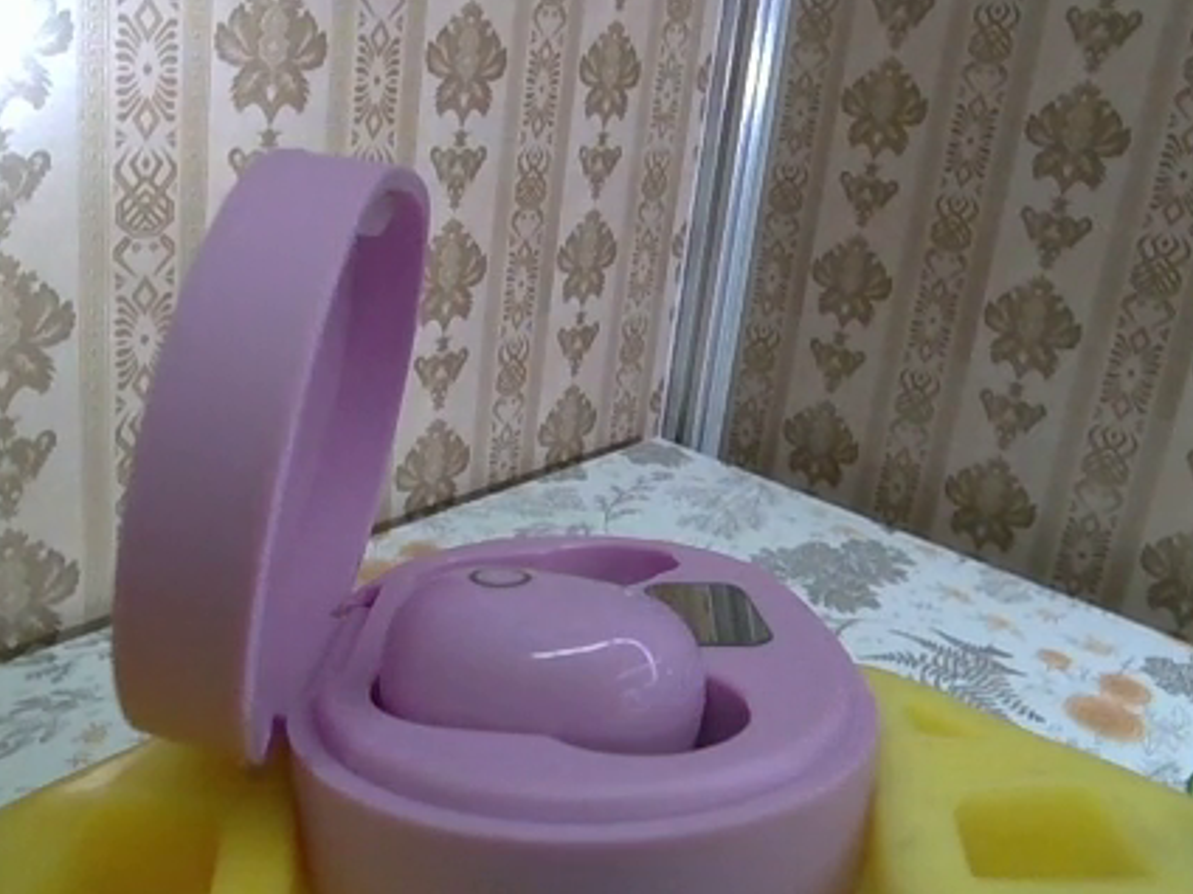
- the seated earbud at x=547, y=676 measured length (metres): 0.021
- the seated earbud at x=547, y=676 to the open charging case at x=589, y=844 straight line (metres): 0.012
